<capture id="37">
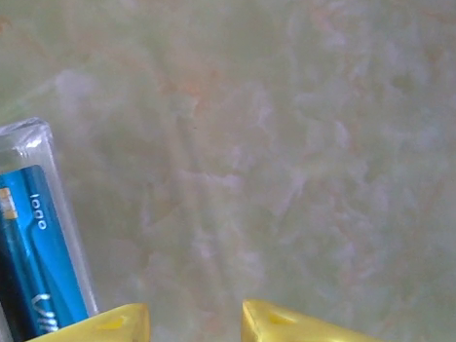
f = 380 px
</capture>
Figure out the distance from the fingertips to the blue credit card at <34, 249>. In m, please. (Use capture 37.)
roughly 0.060m
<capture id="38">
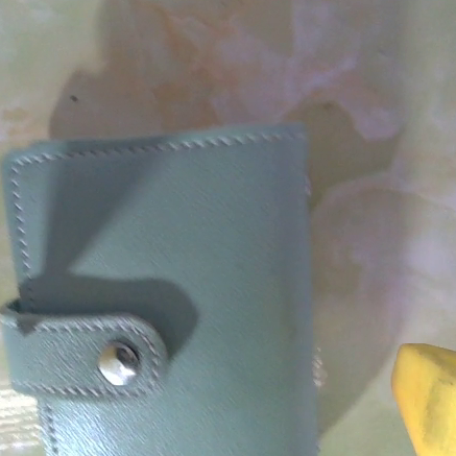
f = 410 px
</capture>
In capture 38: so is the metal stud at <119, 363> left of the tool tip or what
yes
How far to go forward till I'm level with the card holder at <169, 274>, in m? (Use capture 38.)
roughly 0.011m
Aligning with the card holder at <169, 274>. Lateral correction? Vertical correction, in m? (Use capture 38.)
left by 0.005m, up by 0.019m
